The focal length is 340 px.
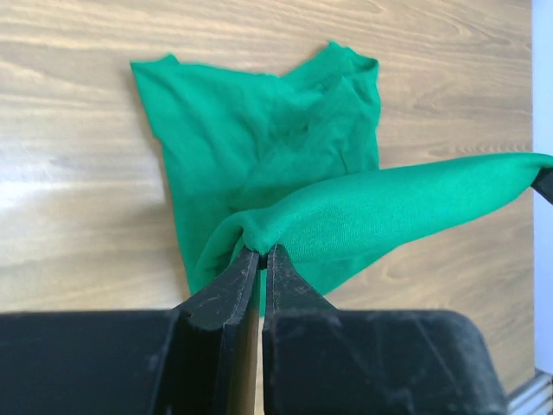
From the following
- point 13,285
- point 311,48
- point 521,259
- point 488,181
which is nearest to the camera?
point 488,181

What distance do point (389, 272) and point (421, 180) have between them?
25.6cm

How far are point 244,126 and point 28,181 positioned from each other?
0.165 meters

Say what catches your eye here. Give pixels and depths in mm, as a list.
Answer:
- pinched cloth (346, 216): 149 mm

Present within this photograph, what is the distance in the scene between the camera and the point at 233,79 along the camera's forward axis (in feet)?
0.922

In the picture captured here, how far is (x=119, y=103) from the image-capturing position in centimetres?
25.4

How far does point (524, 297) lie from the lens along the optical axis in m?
0.576

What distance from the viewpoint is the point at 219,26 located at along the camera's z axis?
0.292 metres

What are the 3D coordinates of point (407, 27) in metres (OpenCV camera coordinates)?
(0.158, -0.227, 0.411)

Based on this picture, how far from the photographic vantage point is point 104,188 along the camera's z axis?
0.251 metres

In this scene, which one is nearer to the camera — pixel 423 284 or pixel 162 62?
pixel 162 62

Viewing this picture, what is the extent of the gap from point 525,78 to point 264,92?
1.682ft

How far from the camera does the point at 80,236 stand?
244 millimetres

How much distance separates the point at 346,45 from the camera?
0.363m

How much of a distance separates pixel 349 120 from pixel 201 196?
175 millimetres

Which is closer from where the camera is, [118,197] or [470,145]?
[118,197]

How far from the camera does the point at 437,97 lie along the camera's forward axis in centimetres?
44.2

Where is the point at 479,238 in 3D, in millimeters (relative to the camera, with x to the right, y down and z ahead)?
(300, 39, 501)
